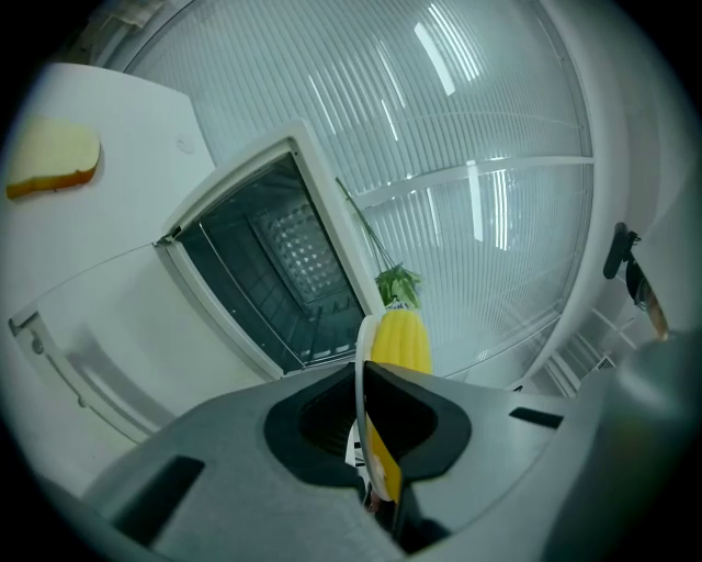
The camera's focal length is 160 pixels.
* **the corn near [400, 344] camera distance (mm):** 120
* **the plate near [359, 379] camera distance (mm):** 94
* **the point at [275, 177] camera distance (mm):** 179
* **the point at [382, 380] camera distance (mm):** 82
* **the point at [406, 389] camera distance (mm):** 67
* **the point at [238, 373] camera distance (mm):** 236
